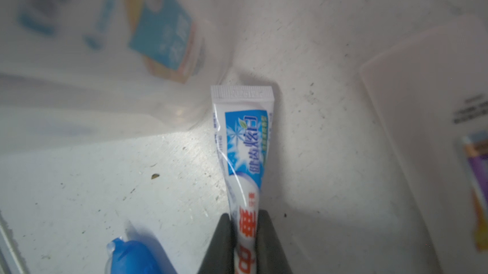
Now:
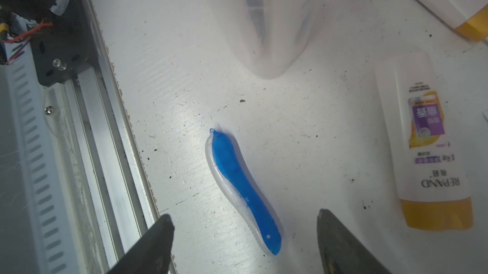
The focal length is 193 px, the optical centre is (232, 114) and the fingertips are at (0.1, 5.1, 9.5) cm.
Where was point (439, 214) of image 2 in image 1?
out of view
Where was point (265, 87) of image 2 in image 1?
[184, 145]
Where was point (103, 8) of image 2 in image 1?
out of view
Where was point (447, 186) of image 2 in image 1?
out of view
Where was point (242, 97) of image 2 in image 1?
[154, 170]
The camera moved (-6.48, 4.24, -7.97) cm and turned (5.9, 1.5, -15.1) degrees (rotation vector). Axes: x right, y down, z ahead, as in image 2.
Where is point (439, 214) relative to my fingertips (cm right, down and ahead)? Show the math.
Match in image 1: out of view, so can't triangulate
Estimated depth ≈ 12.6 cm
Right of the camera ≈ 13.6 cm
Down from the camera ≈ 6.2 cm
From the fingertips = (right, down, depth) - fingertips = (13.6, 6.2, 12.6) - (0.1, 5.1, 9.5) = (13.5, 1.1, 3.1) cm
Is that point where the fingertips would close? no
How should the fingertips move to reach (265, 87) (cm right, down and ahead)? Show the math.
Match in image 1: (184, 145)
Lens distortion: small
Without the rotation = (184, 145) rotated by (-5.9, -1.5, 15.1) degrees = (168, 151)
Parallax in x = 168 - 265 = -97 px
Pixels from centre = 168 - 232 = -64 px
Depth = (focal length · move right - pixels from centre · move ahead) / parallax = (193 · (-6.48) - (-64) · (-7.97)) / (-97) = (-1250.64 - 510.08) / (-97) = -1760.72 / (-97) = 18.2 cm
Right of the camera ≈ 3.0 cm
Down from the camera ≈ -2.4 cm
From the fingertips = (right, down, depth) - fingertips = (3.0, -2.4, 18.2) - (0.1, 5.1, 9.5) = (2.9, -7.5, 8.7) cm
Is that point where the fingertips would close? no
